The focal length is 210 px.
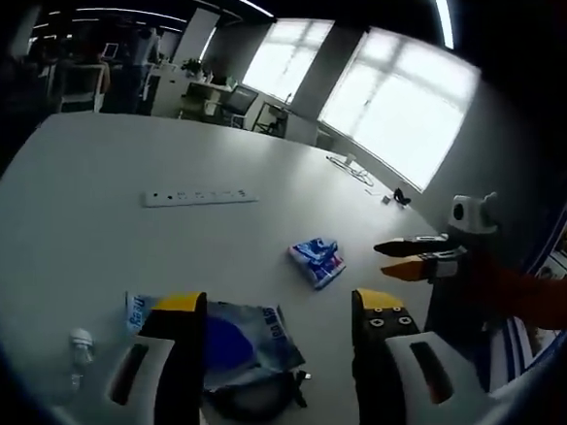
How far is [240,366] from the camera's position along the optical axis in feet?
0.621

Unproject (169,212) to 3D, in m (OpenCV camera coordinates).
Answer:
(-0.228, 0.001, 0.365)

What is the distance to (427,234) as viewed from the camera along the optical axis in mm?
1197

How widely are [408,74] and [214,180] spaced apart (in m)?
2.756

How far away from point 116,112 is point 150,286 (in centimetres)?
266.3

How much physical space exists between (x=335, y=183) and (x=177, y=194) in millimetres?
785

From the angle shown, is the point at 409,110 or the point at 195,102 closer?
the point at 409,110

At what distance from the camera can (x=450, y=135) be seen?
1.630 m

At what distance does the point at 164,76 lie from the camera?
2036 mm

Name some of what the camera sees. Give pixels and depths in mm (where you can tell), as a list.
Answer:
- blue tissue pack (316, 261): 417 mm
- small bottle (80, 346)
- blue-and-clear bag (235, 336)

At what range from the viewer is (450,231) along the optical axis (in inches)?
9.19

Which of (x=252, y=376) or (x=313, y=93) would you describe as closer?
(x=252, y=376)

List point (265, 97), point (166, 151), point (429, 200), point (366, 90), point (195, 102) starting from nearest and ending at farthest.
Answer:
1. point (166, 151)
2. point (429, 200)
3. point (366, 90)
4. point (195, 102)
5. point (265, 97)

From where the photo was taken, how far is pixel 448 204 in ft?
5.671

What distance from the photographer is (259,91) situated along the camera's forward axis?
11.444ft

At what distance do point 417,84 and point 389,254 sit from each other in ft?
8.790

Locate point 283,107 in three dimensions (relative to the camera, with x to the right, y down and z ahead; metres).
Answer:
(-0.003, -1.781, 3.149)

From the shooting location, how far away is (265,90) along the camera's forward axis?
346.0 centimetres
